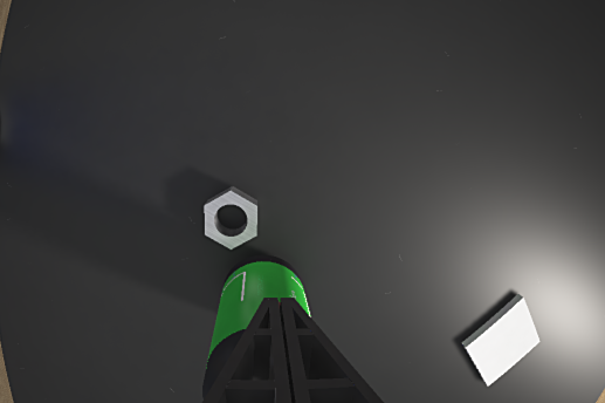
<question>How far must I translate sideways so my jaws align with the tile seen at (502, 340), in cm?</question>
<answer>25.1cm to the right.</answer>
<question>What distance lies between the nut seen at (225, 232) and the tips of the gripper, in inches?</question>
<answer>6.0in.</answer>
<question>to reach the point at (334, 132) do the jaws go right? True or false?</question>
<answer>True.</answer>
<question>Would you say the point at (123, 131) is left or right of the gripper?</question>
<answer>Left.</answer>
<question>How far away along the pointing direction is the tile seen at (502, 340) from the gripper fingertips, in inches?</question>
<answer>5.7in.</answer>
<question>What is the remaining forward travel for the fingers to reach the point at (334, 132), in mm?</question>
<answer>162mm.</answer>
